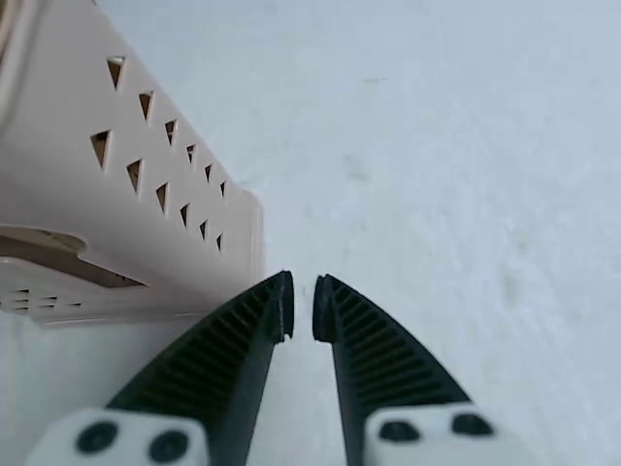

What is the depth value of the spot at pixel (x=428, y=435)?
~75 millimeters
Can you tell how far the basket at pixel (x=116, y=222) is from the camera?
~134 millimeters
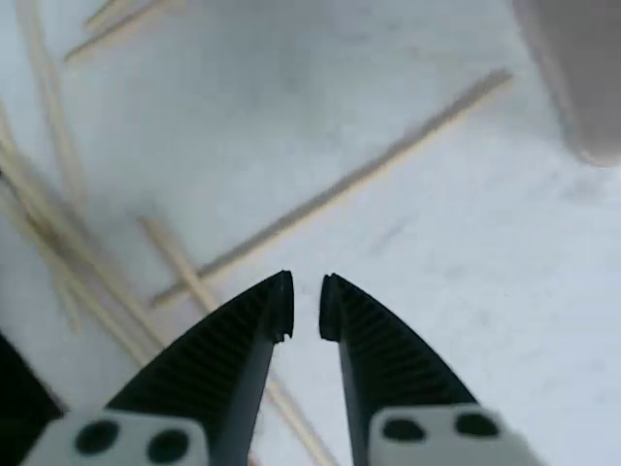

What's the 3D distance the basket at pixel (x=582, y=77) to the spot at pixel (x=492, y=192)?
~59 millimeters
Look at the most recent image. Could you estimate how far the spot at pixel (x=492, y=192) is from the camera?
~207 millimeters
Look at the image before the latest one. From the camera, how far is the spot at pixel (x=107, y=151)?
~123 millimeters
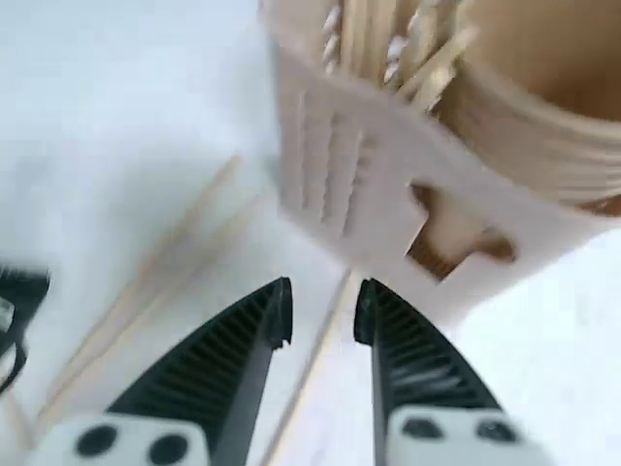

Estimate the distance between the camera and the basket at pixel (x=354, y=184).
~201 millimeters
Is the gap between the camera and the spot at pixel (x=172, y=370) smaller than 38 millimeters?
No
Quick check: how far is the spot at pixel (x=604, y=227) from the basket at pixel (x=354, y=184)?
~99 millimeters
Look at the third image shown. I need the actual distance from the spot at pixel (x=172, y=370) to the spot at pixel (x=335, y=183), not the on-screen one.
~137 millimeters
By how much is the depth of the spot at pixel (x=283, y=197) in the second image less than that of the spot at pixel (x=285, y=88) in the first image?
95 millimeters
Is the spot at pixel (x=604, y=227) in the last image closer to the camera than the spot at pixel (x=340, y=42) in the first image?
Yes
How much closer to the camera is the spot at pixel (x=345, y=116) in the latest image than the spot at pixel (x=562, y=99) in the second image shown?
34 millimeters
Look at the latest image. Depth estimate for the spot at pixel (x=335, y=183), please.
~212 millimeters
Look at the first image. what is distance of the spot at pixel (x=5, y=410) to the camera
~248 millimeters
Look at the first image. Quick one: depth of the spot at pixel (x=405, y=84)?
~268 millimeters
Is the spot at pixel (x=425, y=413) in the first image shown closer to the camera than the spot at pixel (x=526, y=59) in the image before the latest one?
Yes
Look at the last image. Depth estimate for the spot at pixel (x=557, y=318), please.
~277 millimeters
